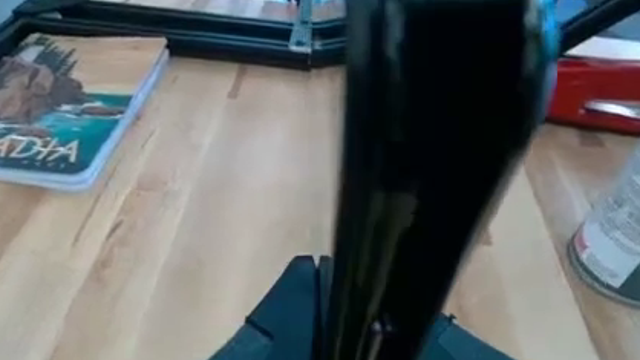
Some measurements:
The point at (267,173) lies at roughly 15.2 inches from the camera.
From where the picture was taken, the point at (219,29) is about 21.9 inches away.
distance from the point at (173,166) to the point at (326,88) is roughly 7.3 inches
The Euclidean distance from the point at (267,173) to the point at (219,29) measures 9.7 inches.
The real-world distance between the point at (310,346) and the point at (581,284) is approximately 12.7 inches.
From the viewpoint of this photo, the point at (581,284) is 13.1 inches away.
